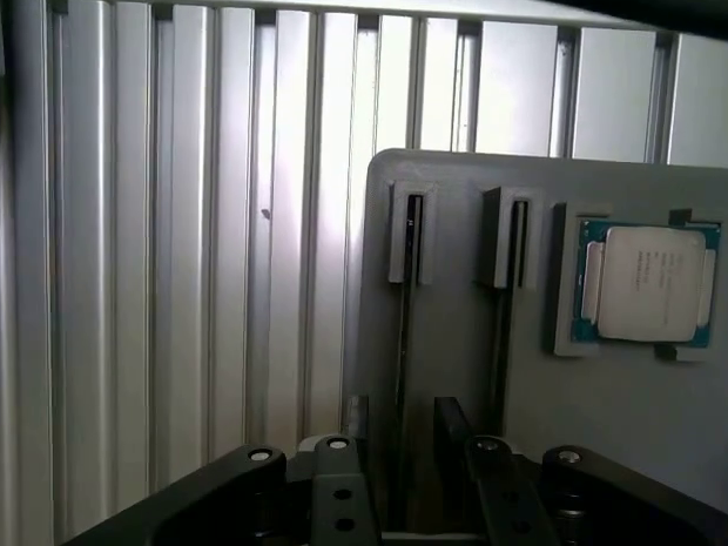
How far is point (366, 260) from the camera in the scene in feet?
0.599

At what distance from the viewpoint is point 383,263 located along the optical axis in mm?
181

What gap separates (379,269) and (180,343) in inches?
3.45

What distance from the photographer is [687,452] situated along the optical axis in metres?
0.187

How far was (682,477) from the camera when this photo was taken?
0.187 m

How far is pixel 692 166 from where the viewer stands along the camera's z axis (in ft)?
0.592

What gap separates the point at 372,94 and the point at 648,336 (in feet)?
0.461

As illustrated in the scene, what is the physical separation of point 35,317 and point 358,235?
0.448 ft

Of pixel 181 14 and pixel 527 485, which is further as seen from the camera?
pixel 181 14

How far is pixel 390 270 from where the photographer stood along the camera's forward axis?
160 millimetres

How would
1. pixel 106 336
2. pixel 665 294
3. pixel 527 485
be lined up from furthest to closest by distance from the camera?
1. pixel 106 336
2. pixel 665 294
3. pixel 527 485

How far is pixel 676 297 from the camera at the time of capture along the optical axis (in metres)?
0.169

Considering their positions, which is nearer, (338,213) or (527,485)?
(527,485)

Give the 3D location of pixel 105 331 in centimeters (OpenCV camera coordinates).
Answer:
(-10.6, 2.4, 18.9)

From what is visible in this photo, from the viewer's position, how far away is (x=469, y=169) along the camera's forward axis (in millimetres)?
178

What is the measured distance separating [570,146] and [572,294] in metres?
0.061

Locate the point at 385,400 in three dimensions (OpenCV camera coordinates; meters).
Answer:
(0.009, 0.051, 0.185)

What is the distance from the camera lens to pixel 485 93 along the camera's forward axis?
0.603 feet

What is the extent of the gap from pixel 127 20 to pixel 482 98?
0.143m

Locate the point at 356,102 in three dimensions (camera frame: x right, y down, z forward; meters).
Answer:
(-0.003, -0.068, 0.185)

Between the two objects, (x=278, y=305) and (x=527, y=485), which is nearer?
(x=527, y=485)

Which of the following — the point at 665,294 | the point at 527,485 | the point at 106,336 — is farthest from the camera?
the point at 106,336

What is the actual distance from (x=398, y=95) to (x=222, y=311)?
0.369 ft
